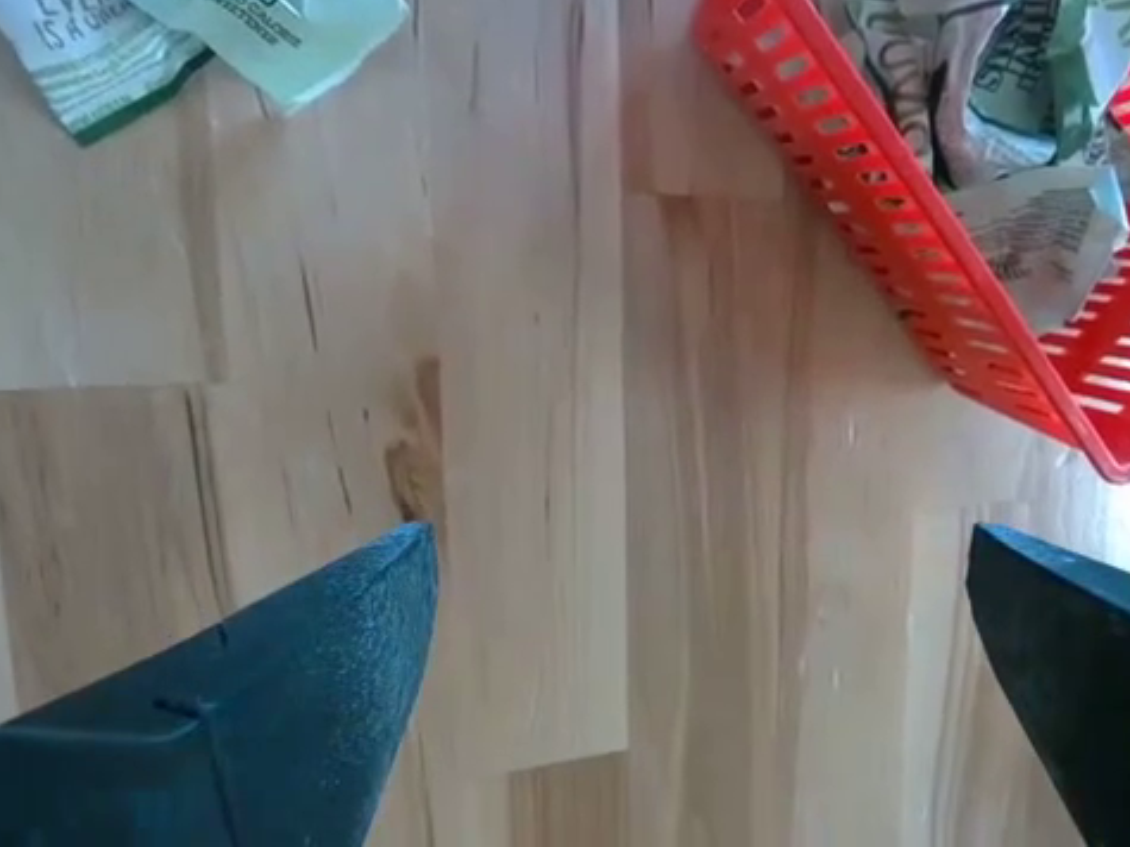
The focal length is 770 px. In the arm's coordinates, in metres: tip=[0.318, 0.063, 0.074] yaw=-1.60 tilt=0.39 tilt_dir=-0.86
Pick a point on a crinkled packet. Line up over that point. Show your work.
Crinkled packet: at (108, 60)
Going straight down, the gripper lands at: (581, 466)
Error right in the picture ≈ -0.094 m
Error up in the picture ≈ 0.084 m
Picture right, in the arm's axes = (cos(yaw), sin(yaw)) = (cos(-1.60), sin(-1.60)) = (-0.029, -1.000)
Picture up, in the arm's axes = (-sin(yaw), cos(yaw)) = (1.000, -0.029)
Move = error right × picture right + error up × picture up = -0.094 × (-0.029, -1.000) + 0.084 × (1.000, -0.029) = (0.087, 0.092) m
New position = tip + move = (0.318, 0.063) + (0.087, 0.092) = (0.405, 0.155) m
Length of the move = √(0.087² + 0.092²) = 0.127 m
Lined up to begin with (within 0.02 m)? 0.127 ≥ 0.02, so no
